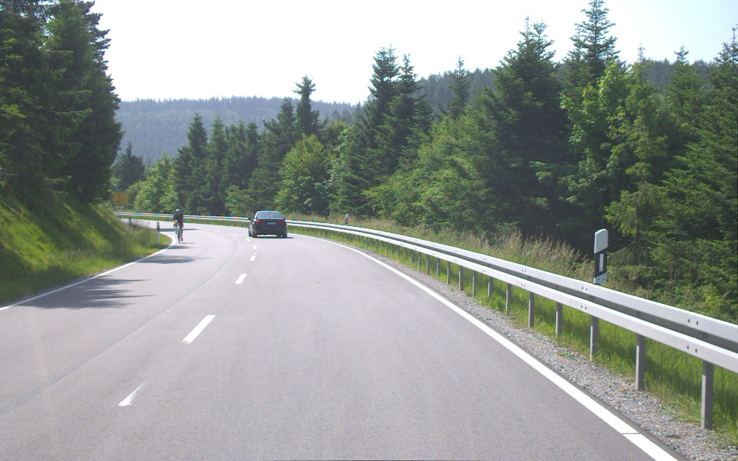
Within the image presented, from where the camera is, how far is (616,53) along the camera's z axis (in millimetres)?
52439

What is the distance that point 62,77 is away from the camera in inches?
1983

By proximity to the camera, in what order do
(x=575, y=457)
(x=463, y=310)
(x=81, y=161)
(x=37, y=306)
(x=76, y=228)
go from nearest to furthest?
(x=575, y=457), (x=463, y=310), (x=37, y=306), (x=76, y=228), (x=81, y=161)

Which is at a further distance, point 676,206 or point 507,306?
point 676,206

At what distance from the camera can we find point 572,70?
52485 mm

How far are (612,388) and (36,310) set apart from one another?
11.7 meters

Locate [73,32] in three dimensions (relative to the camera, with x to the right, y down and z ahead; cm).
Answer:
(-1354, -885, 6077)

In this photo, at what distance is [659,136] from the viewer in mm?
44286

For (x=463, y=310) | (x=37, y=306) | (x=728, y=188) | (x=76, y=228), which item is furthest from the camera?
(x=76, y=228)

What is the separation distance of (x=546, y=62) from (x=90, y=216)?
63.7 ft

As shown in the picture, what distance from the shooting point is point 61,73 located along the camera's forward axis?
49.8 meters

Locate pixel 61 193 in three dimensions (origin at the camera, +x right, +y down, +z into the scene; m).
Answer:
(-11.80, -1.23, 50.89)

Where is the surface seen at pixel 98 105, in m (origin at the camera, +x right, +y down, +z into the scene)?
(-12.14, -5.40, 59.69)

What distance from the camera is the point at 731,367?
8786 millimetres

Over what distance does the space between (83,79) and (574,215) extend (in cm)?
2397

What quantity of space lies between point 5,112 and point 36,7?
57.3ft

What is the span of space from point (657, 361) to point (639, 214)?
33175 mm

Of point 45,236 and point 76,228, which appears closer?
point 45,236

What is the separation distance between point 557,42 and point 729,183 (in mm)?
22593

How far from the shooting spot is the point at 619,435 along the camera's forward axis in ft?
29.2

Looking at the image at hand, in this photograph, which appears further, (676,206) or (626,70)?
(626,70)

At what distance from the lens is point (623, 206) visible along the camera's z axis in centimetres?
4424

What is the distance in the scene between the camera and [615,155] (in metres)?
49.1
